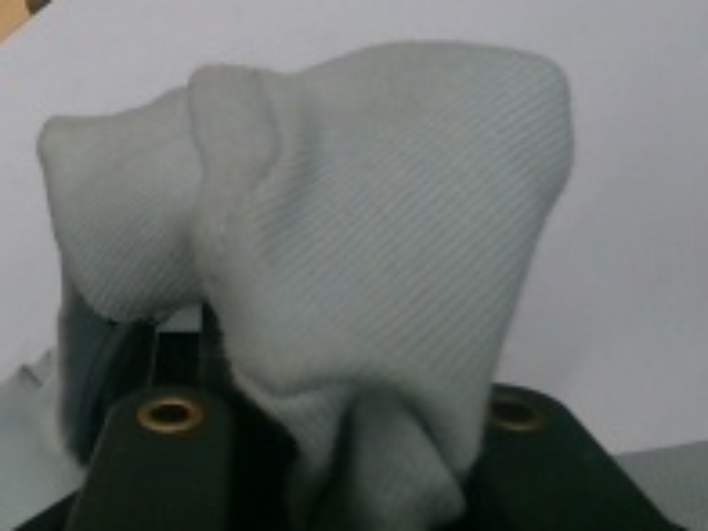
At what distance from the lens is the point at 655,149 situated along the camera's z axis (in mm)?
382

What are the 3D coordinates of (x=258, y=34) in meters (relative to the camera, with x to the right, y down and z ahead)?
(-0.047, -0.113, 0.380)

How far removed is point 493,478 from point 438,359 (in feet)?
0.036

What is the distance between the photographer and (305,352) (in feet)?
0.237

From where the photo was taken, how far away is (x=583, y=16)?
1.320 ft

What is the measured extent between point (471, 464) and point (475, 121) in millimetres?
32

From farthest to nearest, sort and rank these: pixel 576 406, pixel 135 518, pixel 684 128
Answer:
pixel 684 128 → pixel 576 406 → pixel 135 518

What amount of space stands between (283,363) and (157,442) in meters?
0.014

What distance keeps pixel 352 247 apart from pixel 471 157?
0.046 ft

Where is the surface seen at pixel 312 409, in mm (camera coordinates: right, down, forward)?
(-4, 14, 75)

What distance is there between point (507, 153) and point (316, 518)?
41 mm

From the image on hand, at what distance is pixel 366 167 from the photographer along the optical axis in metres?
0.076

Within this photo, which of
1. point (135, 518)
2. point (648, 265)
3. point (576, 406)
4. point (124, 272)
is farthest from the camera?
point (648, 265)

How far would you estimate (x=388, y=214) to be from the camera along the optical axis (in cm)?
7.4

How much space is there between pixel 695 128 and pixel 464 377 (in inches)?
13.90

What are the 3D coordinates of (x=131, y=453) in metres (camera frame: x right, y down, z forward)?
(-0.020, 0.017, 0.069)

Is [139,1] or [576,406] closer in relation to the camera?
[576,406]

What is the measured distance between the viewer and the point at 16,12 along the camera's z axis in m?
0.393

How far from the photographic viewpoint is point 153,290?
0.085m

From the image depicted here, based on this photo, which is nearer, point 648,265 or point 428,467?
point 428,467

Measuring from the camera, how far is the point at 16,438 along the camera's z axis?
30.6cm

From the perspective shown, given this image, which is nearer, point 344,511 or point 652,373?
point 344,511

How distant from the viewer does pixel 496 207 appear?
2.97 inches
